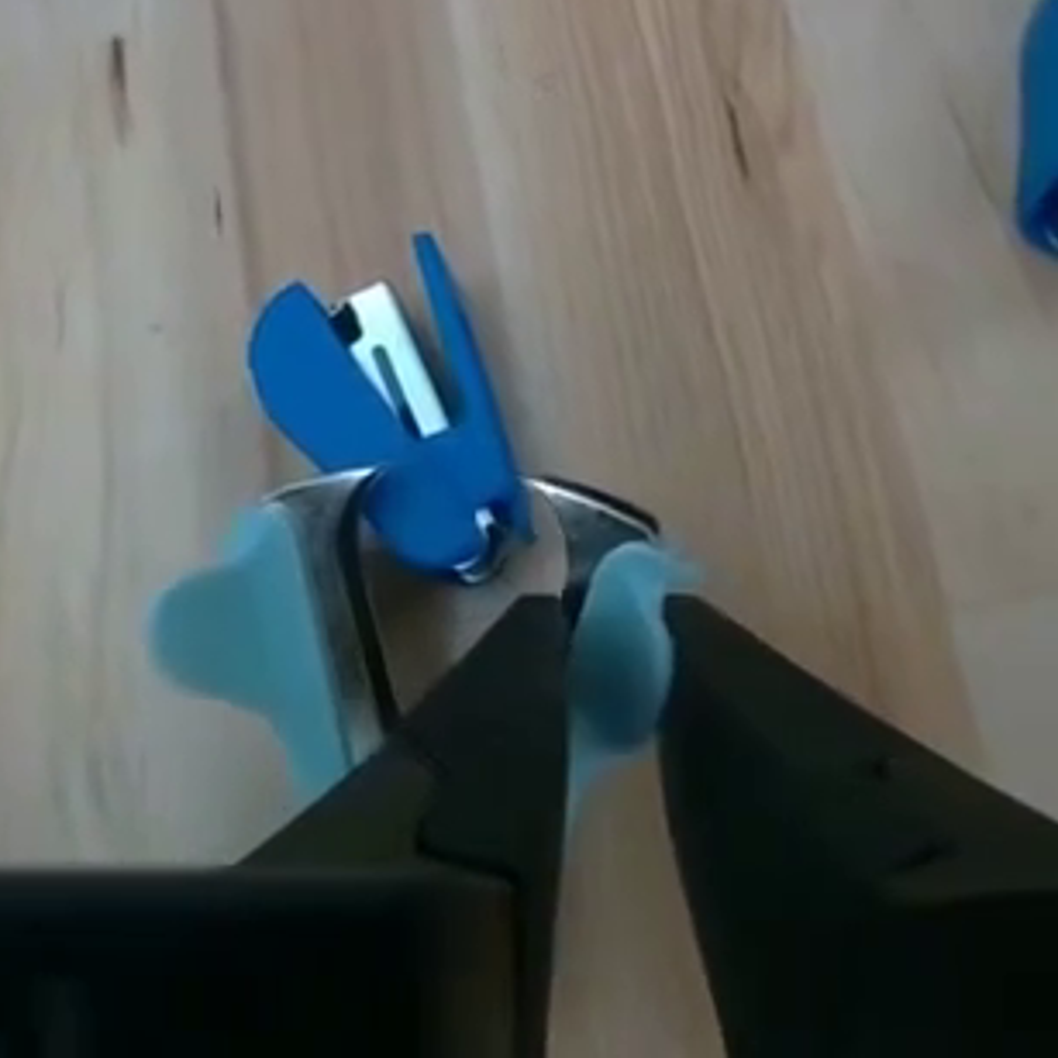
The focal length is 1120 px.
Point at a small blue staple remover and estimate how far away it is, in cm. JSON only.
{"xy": [336, 356], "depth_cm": 12.8}
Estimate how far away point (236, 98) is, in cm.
15.8
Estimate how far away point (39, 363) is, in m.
0.155
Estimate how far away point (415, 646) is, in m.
0.136
